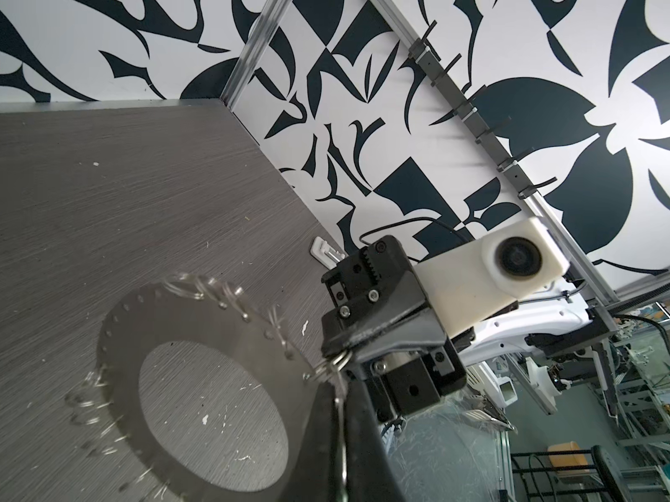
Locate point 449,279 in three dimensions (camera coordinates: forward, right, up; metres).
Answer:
(0.179, 0.073, -0.017)

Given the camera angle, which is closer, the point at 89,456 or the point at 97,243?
the point at 89,456

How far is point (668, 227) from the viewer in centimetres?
55.6

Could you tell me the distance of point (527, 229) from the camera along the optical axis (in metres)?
0.141

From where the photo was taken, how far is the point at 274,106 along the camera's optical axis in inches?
31.24

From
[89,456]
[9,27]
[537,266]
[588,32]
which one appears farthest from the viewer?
[588,32]

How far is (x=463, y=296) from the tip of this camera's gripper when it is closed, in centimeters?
11.2

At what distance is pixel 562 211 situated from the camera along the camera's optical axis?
61.9cm

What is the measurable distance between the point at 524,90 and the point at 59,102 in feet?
2.905

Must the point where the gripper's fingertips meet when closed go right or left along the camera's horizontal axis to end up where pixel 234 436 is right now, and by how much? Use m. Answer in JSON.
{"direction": "left", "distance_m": 0.145}

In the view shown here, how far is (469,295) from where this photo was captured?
170 millimetres

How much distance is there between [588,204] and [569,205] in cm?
3.3

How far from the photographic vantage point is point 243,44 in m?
0.717

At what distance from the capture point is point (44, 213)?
1.281ft

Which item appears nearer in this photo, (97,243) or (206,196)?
(97,243)

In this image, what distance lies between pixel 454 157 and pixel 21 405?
0.797m

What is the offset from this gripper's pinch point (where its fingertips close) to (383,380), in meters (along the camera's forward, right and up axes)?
(0.083, 0.030, -0.028)

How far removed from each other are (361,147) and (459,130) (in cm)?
24.1

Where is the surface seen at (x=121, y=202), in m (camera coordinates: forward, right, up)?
(0.467, -0.355, 0.076)

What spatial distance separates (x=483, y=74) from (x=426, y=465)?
0.793 meters

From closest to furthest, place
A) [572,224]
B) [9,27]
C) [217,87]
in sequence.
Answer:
[9,27]
[572,224]
[217,87]

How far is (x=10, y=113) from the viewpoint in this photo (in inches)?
16.56

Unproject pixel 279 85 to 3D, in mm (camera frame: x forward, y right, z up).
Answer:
(762, -154, 431)

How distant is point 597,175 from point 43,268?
3.132ft

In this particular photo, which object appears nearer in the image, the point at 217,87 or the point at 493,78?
the point at 493,78

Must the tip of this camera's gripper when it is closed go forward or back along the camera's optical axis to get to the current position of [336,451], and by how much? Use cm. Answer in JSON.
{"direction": "back", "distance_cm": 2.8}

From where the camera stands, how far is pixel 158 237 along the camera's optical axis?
1.572 ft
